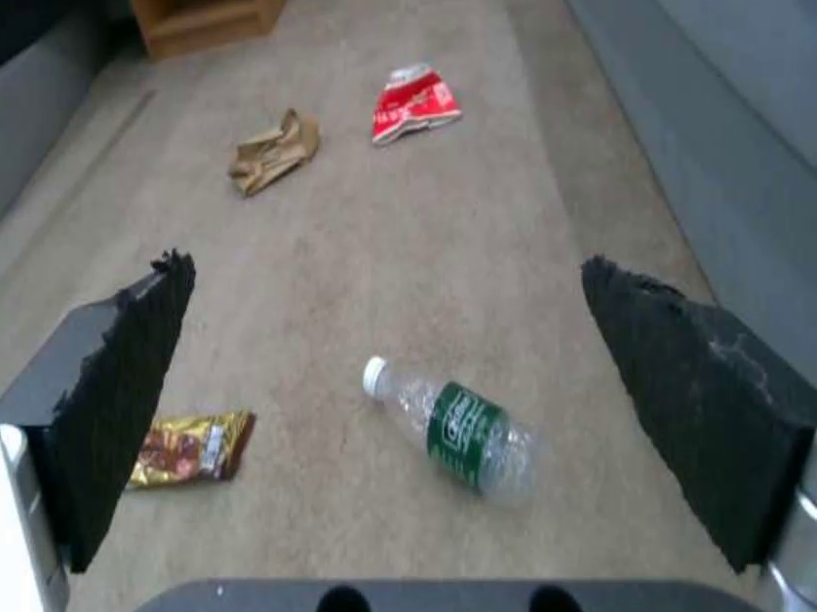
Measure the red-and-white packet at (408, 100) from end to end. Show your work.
True span ≈ 14.3 cm
Opposite edges: (375, 112), (448, 87)
Apparent span = √((448 − 375)² + (112 − 87)²) = 77 px
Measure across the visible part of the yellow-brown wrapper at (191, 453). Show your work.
True span ≈ 6.9 cm
Opposite edges: (189, 418), (194, 481)
Apparent span = √((194 − 189)² + (481 − 418)²) = 63 px
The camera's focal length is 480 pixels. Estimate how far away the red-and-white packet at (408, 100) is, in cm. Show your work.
Depth = focal length × true span ÷ apparent span = 480 × 14.3 ÷ 77 = 89.1 cm
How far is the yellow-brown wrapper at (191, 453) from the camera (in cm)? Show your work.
Depth = focal length × true span ÷ apparent span = 480 × 6.9 ÷ 63 = 52.6 cm
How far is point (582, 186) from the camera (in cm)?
68.0
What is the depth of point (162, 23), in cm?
149.1
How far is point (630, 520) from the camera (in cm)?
40.2
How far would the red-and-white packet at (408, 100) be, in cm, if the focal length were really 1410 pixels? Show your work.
Depth = focal length × true span ÷ apparent span = 1410 × 14.3 ÷ 77 = 261.9 cm
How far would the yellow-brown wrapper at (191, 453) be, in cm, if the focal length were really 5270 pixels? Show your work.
Depth = focal length × true span ÷ apparent span = 5270 × 6.9 ÷ 63 = 577.2 cm
